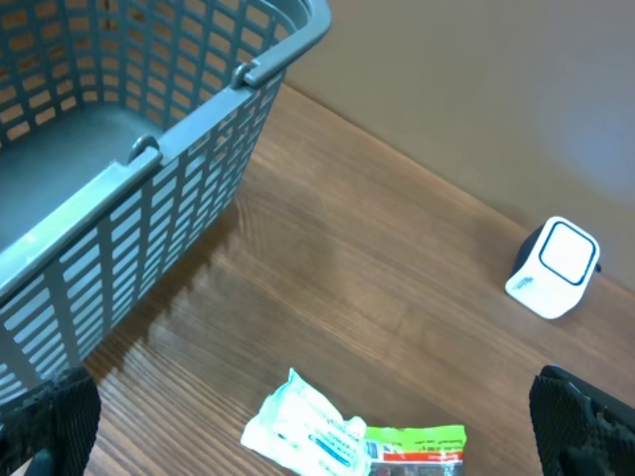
[request] Tell me: the scanner @ (553, 269) or pixel (597, 439), which is nearer the camera? Answer in a sentence.
[reply] Pixel (597, 439) is nearer the lens.
[request] Do you think pixel (455, 183) or pixel (139, 265) is closer to the camera? Tell me briefly.
[reply] Pixel (139, 265), it seems.
[request] What's the depth to pixel (298, 429)? Answer in a sentence.
[reply] The depth is 40.2 cm.
[request] How far off is pixel (348, 160) from the scanner @ (553, 269)? Tell me briefly.
[reply] Looks like 34.3 cm.
[request] please estimate depth for pixel (348, 160)
Tell me briefly.
[reply] Depth: 69.8 cm.
